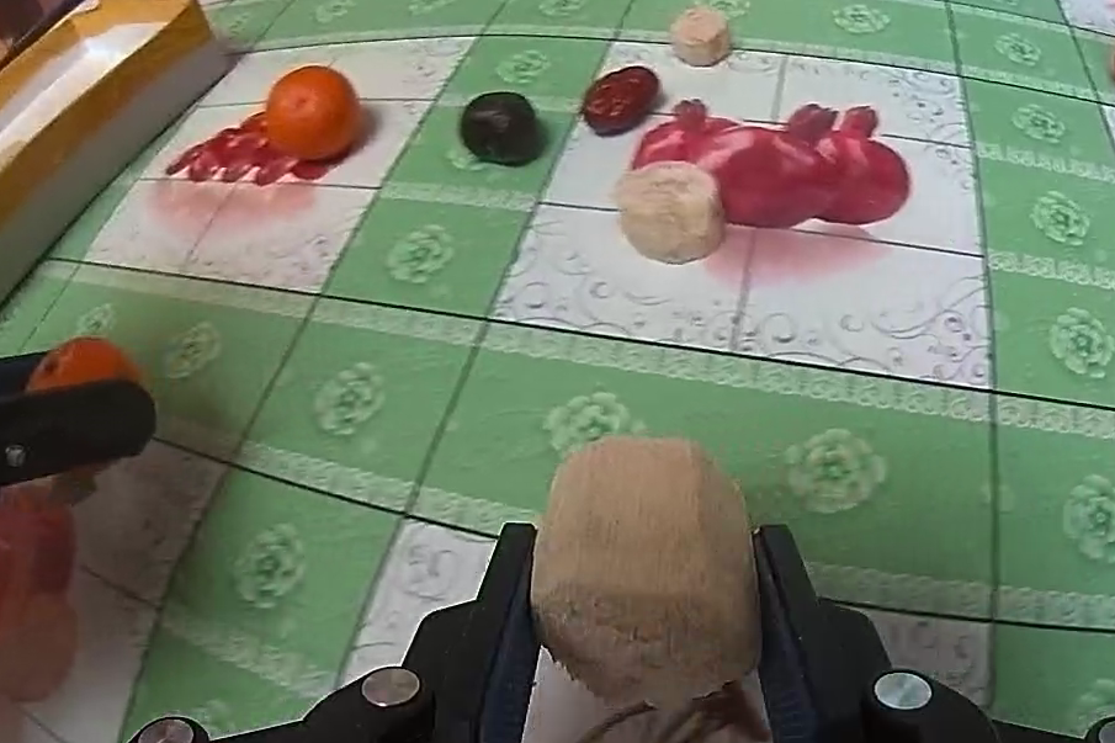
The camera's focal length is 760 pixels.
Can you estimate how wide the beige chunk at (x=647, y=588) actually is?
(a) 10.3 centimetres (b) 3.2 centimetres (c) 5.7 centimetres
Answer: (b) 3.2 centimetres
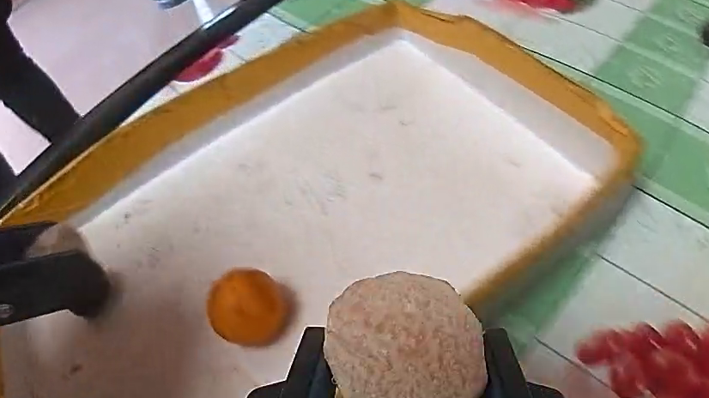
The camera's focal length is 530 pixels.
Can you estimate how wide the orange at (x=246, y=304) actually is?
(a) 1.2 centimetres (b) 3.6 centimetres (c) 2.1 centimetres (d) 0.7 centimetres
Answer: (b) 3.6 centimetres
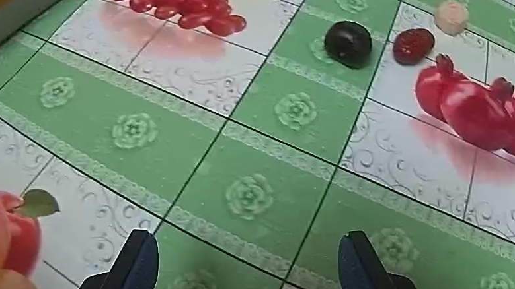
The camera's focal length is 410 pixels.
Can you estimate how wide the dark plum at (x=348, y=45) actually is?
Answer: 2.7 centimetres
